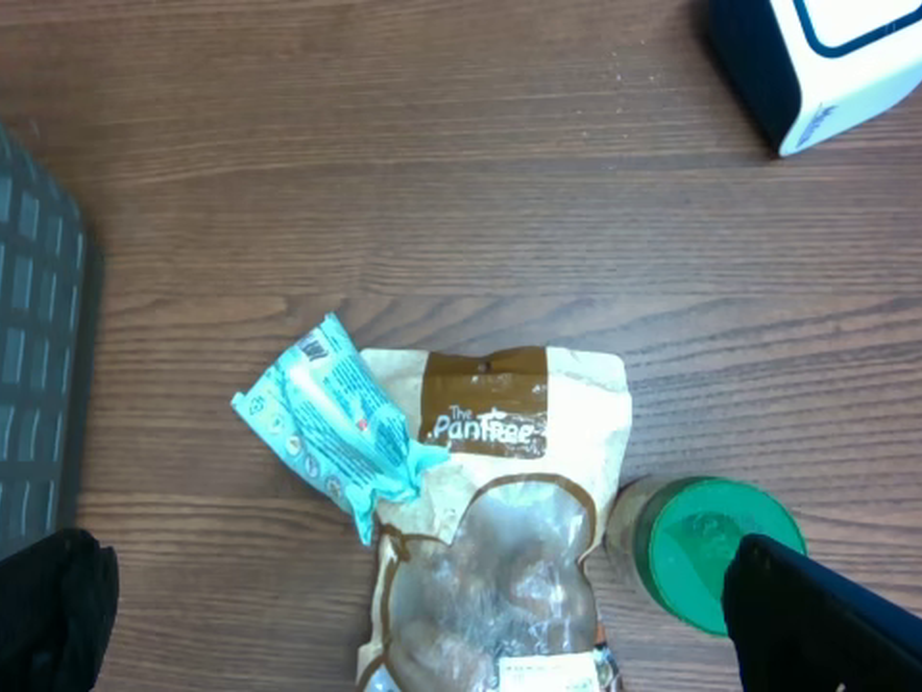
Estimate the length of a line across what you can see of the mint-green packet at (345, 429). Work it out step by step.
Actual size ≈ 6.2 cm
Edge pixels: (298, 473), (384, 394)
Apparent size = √((384 - 298)² + (473 - 394)²) = 117 px
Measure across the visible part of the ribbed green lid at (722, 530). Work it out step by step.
Actual size ≈ 6.5 cm
Edge pixels: (656, 599), (762, 490)
Apparent size = √((762 - 656)² + (599 - 490)²) = 152 px
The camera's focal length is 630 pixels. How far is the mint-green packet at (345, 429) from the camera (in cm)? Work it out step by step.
Distance = focal length · actual size / apparent size = 630 · 6.2 / 117 = 33.4 cm
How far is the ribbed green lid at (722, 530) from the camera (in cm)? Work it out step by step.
Distance = focal length · actual size / apparent size = 630 · 6.5 / 152 = 26.9 cm
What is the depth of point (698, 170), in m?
0.382
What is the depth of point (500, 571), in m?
0.319
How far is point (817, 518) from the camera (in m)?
0.338
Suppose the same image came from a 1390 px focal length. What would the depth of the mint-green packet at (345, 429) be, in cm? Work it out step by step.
Distance = focal length · actual size / apparent size = 1390 · 6.2 / 117 = 73.7 cm
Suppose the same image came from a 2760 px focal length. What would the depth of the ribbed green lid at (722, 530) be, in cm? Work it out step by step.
Distance = focal length · actual size / apparent size = 2760 · 6.5 / 152 = 118.0 cm
